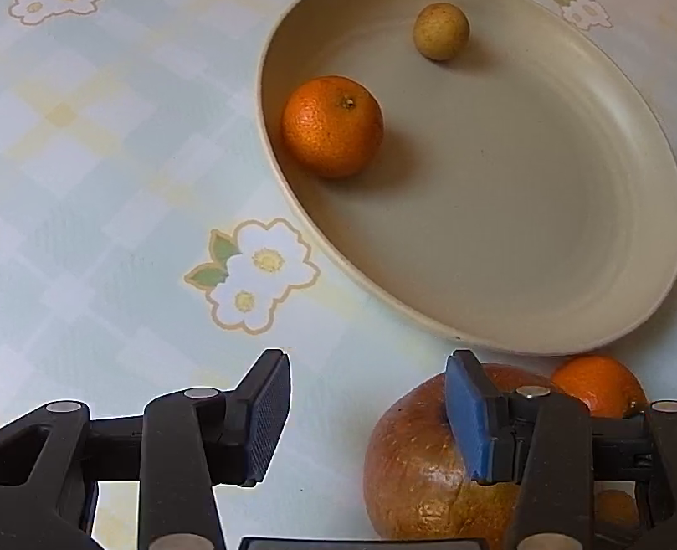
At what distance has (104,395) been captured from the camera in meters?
0.18

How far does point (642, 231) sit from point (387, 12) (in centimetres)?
15.6

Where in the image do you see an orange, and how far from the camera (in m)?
(332, 126), 0.213 m

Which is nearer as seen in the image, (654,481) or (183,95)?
(654,481)

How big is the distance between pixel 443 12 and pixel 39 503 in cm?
26.1

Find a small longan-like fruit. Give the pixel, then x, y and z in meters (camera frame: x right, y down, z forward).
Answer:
[443,30], at (0.047, -0.110, 0.267)

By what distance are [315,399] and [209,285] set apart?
52 millimetres

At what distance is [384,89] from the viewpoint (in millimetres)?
264

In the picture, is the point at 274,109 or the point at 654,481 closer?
the point at 654,481

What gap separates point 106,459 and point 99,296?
0.11m

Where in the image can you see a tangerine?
(600, 384)

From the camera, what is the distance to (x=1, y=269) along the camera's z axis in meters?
0.19

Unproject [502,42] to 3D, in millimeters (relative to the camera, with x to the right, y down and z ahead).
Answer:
(83, -117, 295)

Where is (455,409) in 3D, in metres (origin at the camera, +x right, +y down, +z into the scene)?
(0.025, 0.029, 0.133)

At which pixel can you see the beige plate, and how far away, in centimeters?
(546, 254), 24.9 centimeters

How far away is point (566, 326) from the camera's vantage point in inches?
8.86

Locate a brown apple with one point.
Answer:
(428, 468)

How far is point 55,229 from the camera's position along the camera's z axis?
20.3 centimetres

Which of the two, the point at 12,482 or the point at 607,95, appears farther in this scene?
the point at 607,95

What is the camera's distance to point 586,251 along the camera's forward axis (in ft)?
0.84

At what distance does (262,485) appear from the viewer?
0.610ft

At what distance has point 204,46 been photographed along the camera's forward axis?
10.06 inches
